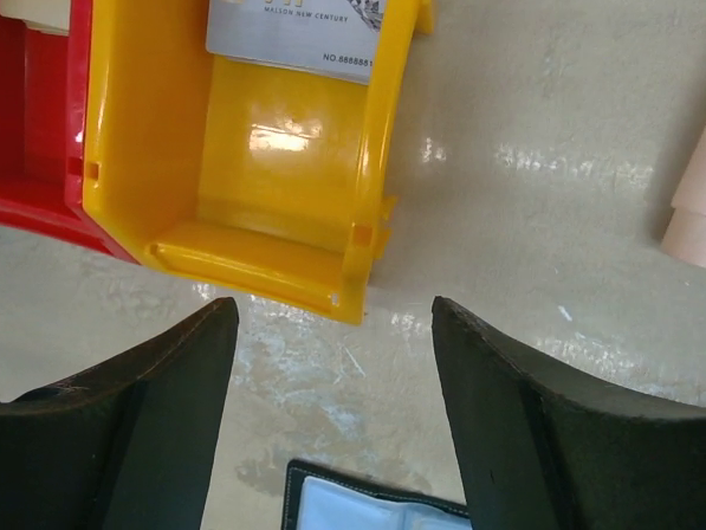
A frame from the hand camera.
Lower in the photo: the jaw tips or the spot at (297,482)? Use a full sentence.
The spot at (297,482) is lower in the photo.
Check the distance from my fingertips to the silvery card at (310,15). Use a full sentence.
From the fingertips, the distance to the silvery card at (310,15) comes to 131 mm.
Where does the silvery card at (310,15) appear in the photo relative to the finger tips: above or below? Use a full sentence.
The silvery card at (310,15) appears above the finger tips in the photo.
